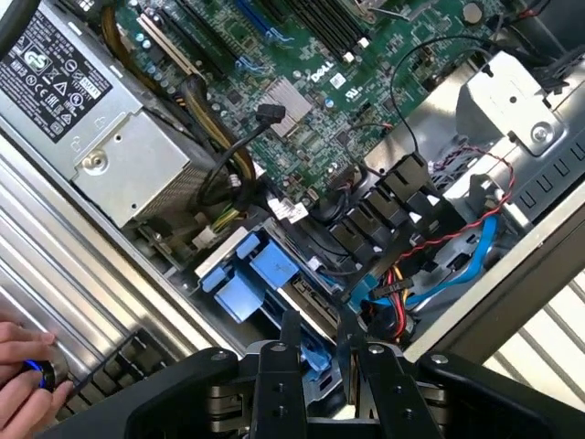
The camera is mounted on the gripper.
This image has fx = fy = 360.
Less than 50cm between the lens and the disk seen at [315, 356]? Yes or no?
Yes
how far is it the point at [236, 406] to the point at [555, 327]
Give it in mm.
About 445mm
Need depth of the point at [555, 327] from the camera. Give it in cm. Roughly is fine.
About 41cm
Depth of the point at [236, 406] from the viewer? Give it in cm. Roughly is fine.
About 10cm
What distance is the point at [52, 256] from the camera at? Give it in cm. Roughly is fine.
About 40cm
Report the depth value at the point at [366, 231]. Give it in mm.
About 301mm
